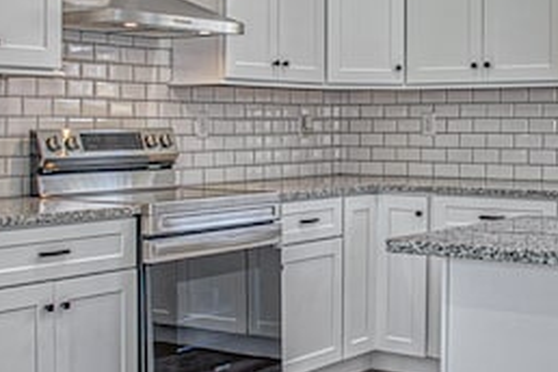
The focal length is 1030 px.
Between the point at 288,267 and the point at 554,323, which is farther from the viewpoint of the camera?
the point at 288,267

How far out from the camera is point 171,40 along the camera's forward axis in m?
4.77

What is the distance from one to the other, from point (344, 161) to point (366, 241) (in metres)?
1.08

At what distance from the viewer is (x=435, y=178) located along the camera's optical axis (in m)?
5.53

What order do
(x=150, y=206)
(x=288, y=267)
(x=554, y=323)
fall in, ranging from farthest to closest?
1. (x=288, y=267)
2. (x=150, y=206)
3. (x=554, y=323)

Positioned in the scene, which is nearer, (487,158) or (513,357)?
(513,357)

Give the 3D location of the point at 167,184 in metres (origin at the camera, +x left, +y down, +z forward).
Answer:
(0.50, -0.01, 4.70)

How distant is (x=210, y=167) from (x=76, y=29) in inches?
41.2

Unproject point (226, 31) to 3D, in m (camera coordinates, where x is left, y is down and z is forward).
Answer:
(0.22, -0.65, 4.34)

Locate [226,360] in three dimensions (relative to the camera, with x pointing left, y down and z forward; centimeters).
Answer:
(20, 67, 401)

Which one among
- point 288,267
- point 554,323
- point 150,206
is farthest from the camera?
point 288,267

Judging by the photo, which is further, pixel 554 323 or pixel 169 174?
pixel 169 174

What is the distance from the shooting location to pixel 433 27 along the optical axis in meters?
5.18

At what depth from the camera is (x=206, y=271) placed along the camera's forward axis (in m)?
3.94

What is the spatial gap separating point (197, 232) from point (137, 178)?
709 mm

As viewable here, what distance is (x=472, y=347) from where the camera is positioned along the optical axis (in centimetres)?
275

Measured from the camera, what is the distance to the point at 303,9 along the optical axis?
199 inches

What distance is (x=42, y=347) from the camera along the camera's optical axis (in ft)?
11.3

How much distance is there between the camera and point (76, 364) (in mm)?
3550

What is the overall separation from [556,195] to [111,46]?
2.07m

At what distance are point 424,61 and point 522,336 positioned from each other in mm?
2747

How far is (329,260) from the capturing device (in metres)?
4.75

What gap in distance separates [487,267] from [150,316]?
1.45m
